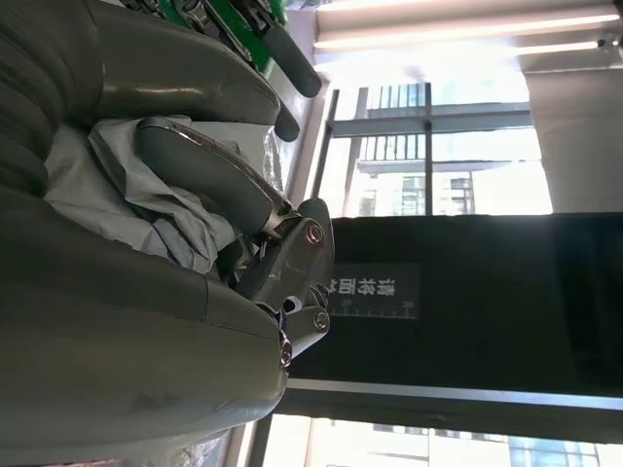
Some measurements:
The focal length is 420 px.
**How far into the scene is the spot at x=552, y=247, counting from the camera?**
27 centimeters.

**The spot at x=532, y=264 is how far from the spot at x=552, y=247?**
2 centimeters.

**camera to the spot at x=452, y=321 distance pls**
27 centimeters.

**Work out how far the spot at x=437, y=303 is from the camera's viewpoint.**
28 centimeters.

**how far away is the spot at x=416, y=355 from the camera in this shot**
27 centimeters.

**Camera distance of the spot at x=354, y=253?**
31 centimeters.

